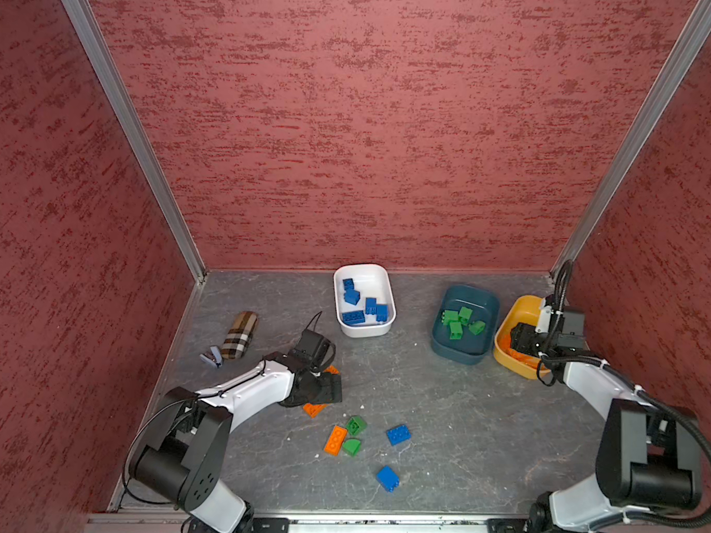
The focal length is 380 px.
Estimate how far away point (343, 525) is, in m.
0.79
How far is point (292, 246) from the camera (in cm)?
118.7
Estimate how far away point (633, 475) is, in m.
0.45
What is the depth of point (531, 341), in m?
0.84
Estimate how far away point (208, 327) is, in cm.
110.0
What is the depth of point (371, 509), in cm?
80.1
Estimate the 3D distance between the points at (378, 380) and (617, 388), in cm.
56.2
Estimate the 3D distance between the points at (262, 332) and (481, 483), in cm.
69.0
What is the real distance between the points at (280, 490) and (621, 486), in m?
0.64
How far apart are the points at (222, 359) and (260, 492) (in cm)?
36.5
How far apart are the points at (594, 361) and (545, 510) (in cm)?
28.5
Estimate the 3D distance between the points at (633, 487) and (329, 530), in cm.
56.5
